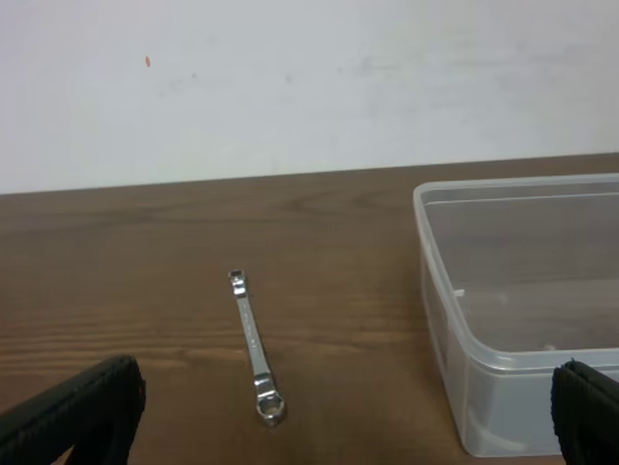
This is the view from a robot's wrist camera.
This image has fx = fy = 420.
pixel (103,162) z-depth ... 0.619 metres
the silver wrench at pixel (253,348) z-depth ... 0.329 metres
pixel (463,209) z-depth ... 0.323 metres
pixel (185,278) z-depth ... 0.423 metres
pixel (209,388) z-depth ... 0.306 metres
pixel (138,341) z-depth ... 0.354 metres
